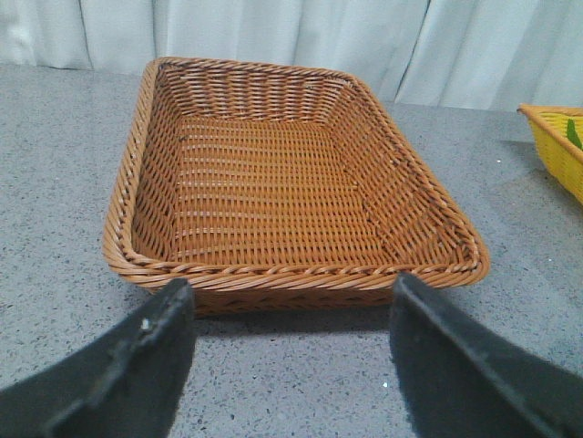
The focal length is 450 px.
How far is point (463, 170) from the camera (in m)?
0.53
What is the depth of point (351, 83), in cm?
51.9
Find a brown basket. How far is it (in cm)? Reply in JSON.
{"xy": [301, 275], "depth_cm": 25.6}
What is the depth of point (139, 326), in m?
0.09
